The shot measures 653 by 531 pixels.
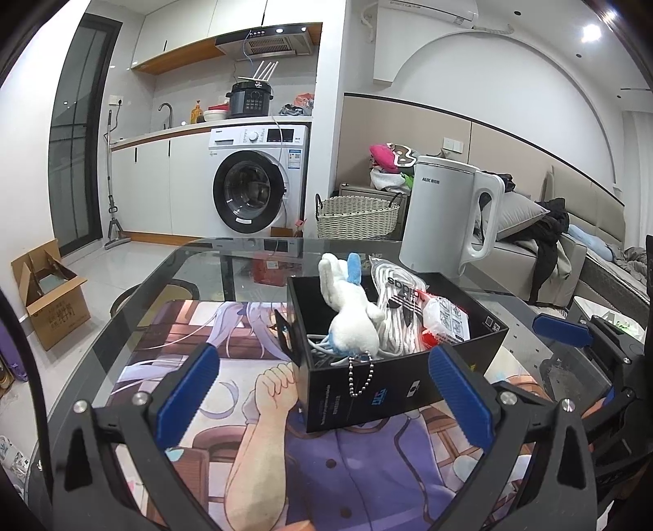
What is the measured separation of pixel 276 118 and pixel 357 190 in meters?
0.68

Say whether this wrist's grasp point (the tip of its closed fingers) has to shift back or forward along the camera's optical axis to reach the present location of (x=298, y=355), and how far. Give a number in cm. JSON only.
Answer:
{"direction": "forward", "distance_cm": 3.8}

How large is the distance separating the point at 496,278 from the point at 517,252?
0.661 feet

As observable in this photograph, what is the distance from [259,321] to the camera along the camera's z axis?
0.28 m

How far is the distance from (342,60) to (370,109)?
0.55m

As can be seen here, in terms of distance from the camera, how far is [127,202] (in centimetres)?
157.8

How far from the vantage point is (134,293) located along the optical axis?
304 mm

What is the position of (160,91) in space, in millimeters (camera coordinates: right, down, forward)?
(-1645, -1804, 1600)

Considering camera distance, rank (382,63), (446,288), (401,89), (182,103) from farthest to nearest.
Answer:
(182,103), (401,89), (382,63), (446,288)

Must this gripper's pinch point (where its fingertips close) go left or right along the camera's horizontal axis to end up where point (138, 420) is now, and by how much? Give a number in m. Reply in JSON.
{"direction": "left", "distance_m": 0.053}

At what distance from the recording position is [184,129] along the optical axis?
130.3cm

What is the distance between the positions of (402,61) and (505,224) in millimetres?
1407

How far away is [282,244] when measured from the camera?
56.8cm

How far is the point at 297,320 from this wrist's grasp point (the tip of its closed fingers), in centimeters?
4.9

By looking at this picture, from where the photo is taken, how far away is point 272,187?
1.26 m

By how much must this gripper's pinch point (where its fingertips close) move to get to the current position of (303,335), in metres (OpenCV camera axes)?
(-0.013, 0.006, 0.027)

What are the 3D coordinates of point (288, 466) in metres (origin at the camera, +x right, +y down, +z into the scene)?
(-0.025, 0.133, 0.133)

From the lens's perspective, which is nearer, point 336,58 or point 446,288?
point 446,288

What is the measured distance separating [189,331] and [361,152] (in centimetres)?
181.0

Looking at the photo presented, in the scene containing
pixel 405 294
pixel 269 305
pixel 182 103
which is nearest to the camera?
pixel 405 294

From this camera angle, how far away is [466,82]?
1.36 metres

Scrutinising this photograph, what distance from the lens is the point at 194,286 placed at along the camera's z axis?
1.211 ft

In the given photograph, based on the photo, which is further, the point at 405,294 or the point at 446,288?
the point at 446,288

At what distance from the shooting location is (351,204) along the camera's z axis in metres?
1.45

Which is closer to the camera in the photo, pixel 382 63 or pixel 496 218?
pixel 496 218

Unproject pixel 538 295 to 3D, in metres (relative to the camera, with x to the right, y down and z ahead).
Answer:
(1.392, 0.155, 1.185)

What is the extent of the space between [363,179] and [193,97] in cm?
174.5
